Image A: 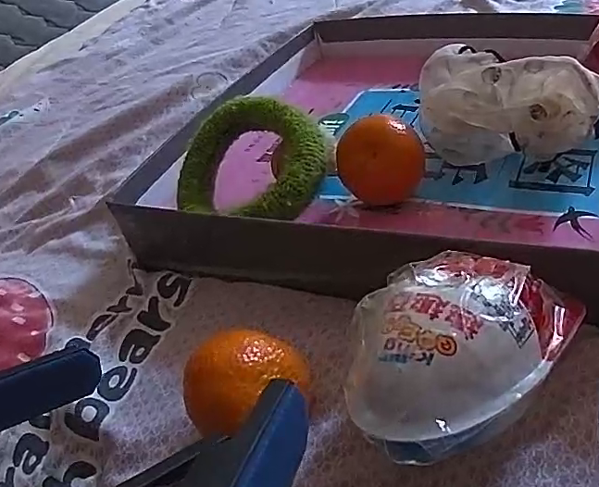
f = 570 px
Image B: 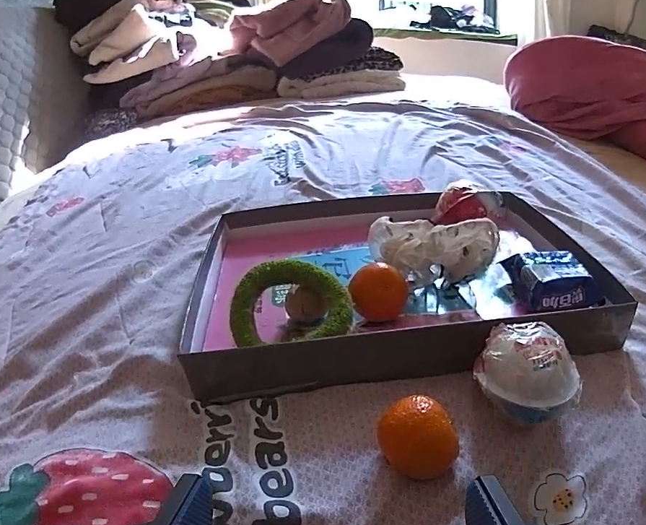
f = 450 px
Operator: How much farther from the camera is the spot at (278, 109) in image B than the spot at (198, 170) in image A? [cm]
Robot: 68.1 cm
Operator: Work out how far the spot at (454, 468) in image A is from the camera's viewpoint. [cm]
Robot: approximately 14.8 cm
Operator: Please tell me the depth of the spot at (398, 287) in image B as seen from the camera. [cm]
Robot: approximately 28.4 cm
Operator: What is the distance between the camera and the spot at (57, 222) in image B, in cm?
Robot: approximately 55.0 cm
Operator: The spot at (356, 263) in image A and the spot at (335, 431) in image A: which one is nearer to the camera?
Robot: the spot at (335, 431) in image A
